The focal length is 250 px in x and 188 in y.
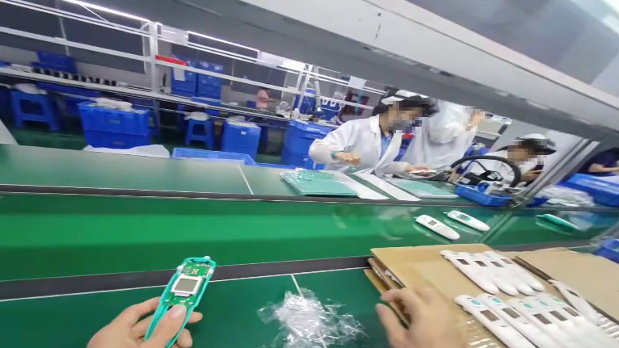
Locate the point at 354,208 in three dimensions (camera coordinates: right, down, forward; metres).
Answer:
(0.287, 0.293, 1.564)

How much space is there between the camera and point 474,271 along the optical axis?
1.512ft

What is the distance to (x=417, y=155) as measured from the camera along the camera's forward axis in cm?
168.6

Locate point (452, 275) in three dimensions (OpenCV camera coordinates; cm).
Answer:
(26.9, 25.1, 43.9)

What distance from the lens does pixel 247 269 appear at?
1.331ft

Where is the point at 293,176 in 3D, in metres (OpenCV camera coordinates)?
(-0.060, 0.016, 0.967)

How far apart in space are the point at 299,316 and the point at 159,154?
6.423 feet

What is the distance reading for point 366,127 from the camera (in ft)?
4.336

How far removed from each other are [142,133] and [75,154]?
48.58 inches

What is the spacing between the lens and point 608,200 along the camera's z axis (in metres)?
2.076

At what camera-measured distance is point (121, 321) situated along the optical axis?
0.705 feet

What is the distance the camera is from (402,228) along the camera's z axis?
73.97 inches

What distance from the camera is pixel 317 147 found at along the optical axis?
123.1 centimetres

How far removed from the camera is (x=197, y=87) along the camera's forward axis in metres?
5.723
